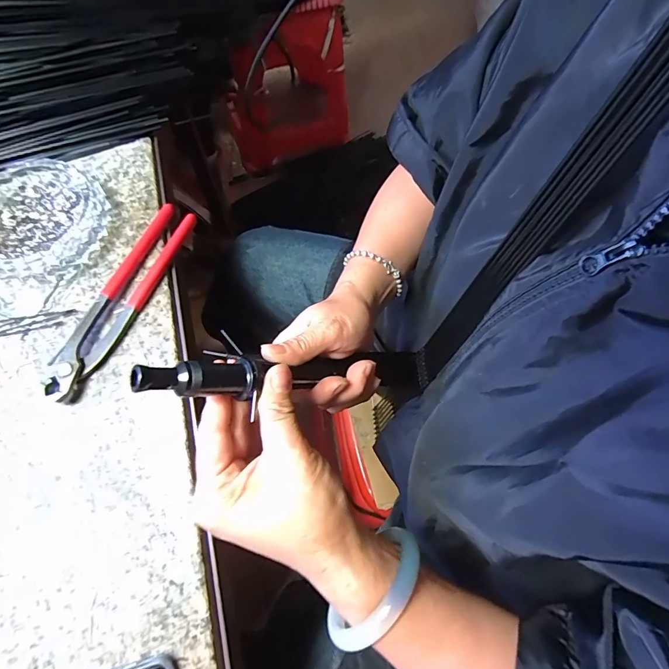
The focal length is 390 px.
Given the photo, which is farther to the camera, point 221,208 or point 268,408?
point 221,208

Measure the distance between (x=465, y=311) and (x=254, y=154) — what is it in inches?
56.94

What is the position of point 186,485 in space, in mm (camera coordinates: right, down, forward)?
(-113, 114, 286)

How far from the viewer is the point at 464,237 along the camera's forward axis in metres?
0.285

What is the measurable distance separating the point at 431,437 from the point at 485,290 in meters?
0.109

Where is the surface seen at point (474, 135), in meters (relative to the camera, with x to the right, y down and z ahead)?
(0.099, -0.143, 0.280)

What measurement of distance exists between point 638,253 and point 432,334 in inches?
8.19

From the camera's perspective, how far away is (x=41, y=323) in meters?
0.328

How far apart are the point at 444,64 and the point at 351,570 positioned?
40.2cm

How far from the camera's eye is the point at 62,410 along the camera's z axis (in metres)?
0.303

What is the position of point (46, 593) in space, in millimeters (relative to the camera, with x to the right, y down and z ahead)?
(-203, 182, 261)

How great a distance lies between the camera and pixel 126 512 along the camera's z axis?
11.00 inches

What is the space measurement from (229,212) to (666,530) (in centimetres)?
132.2

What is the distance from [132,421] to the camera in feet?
0.990

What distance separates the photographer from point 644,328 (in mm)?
181

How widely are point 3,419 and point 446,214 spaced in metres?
0.402

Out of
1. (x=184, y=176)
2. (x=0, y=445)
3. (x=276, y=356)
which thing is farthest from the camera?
(x=184, y=176)

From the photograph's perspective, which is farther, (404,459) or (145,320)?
(404,459)

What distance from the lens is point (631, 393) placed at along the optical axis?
175 millimetres

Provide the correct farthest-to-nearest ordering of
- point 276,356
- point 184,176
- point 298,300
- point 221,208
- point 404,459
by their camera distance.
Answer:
1. point 221,208
2. point 184,176
3. point 298,300
4. point 404,459
5. point 276,356

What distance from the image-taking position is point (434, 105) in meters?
0.343

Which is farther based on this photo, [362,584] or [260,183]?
[260,183]

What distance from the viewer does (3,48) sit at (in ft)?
1.133
